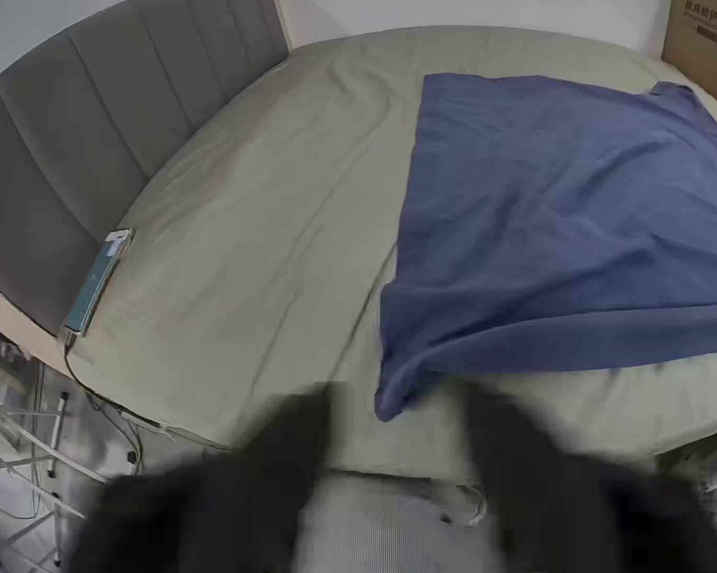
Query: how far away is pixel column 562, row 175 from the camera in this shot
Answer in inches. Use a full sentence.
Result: Along the camera's viewing axis, pixel column 562, row 175 is 9.2 in out.
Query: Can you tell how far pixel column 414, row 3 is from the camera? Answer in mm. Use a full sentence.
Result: Pixel column 414, row 3 is at a depth of 675 mm.
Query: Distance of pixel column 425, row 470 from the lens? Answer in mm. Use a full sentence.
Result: Seen from the camera, pixel column 425, row 470 lies at a depth of 140 mm.
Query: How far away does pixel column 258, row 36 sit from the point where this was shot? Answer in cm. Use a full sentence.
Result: Seen from the camera, pixel column 258, row 36 lies at a depth of 65.1 cm.
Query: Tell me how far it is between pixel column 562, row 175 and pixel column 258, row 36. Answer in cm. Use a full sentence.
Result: Measured in 3D, the distance from pixel column 562, row 175 to pixel column 258, row 36 is 91.7 cm.
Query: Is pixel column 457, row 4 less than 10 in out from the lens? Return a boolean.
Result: False
